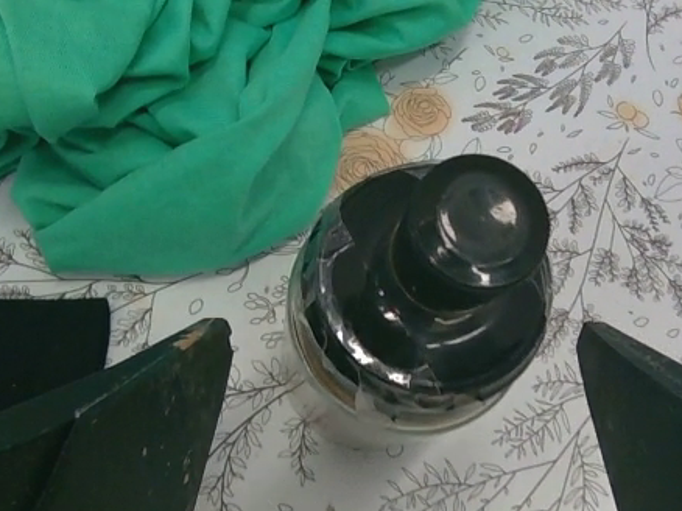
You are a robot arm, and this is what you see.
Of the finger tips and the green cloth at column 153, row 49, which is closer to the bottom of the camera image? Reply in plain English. The finger tips are closer to the bottom edge than the green cloth at column 153, row 49.
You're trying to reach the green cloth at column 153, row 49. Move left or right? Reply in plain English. My answer: left.
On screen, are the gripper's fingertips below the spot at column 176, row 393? No.
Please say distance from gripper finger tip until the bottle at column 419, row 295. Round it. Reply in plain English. The gap is 0.03 m.
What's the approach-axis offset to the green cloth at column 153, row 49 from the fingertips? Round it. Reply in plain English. Approximately 0.09 m.
